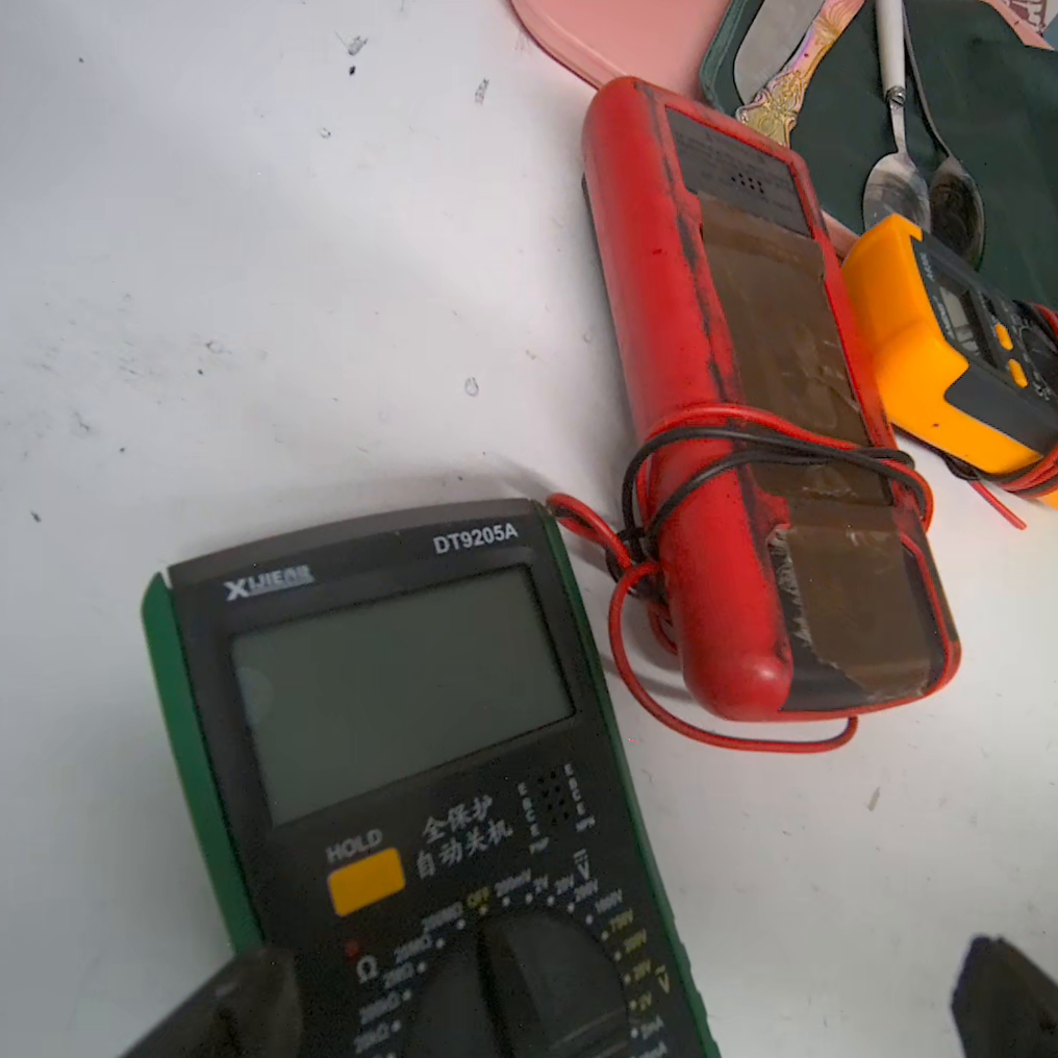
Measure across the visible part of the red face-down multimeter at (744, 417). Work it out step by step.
Physical span ≈ 18.2 cm
Edges: (682, 97), (804, 719)
Span in pixels = √((804 - 682)² + (719 - 97)²) = 634 px
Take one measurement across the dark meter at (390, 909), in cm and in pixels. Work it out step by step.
Physical span ≈ 7.6 cm
Edges: (248, 949), (644, 839)
Span in pixels = √((644 - 248)² + (949 - 839)²) = 411 px
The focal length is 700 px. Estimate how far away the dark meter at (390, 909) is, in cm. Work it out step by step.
Depth = focal length × physical span / span in pixels = 700 × 7.6 / 411 = 12.9 cm
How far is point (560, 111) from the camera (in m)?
0.25
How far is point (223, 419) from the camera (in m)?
0.17
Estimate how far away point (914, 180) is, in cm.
31.5
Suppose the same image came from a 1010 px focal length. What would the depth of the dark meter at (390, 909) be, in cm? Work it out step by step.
Depth = focal length × physical span / span in pixels = 1010 × 7.6 / 411 = 18.7 cm
